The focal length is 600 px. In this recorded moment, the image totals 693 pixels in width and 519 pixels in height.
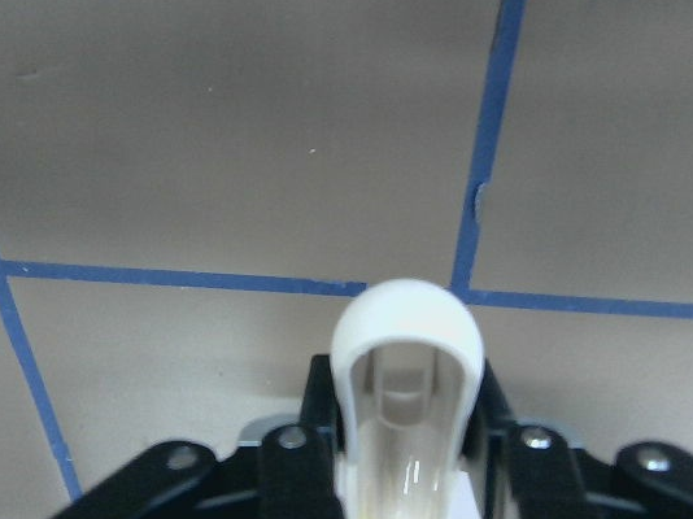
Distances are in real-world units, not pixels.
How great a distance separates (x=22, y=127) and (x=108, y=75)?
5.0cm

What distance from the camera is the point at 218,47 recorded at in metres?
0.245

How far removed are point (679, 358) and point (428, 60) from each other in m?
0.206

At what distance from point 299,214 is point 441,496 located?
16.1cm

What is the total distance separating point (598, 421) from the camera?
33.8 cm

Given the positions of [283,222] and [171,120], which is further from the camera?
[283,222]

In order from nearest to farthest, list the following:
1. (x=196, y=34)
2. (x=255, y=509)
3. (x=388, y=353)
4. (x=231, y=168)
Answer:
(x=255, y=509), (x=388, y=353), (x=196, y=34), (x=231, y=168)

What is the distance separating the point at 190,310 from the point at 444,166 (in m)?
0.150

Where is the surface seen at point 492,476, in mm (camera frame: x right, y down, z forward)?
(29, 43, 119)

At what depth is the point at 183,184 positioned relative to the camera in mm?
278

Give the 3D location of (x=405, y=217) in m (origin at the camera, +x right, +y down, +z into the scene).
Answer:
(0.028, -0.020, 0.279)

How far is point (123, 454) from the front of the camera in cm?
36.6

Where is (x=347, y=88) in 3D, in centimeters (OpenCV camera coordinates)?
(0.0, -7.2, 25.1)

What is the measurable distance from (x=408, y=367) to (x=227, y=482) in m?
0.057

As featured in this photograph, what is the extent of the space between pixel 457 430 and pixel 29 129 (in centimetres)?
23.6

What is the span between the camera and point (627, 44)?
0.234 m

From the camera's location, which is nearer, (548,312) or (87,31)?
(87,31)

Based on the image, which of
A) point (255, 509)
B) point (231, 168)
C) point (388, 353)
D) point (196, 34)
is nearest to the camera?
point (255, 509)

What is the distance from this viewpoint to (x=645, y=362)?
0.315 meters

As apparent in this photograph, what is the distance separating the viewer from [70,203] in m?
0.288

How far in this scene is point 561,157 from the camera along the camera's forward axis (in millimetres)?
258

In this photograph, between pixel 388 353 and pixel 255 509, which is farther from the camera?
pixel 388 353

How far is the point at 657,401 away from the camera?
0.328m
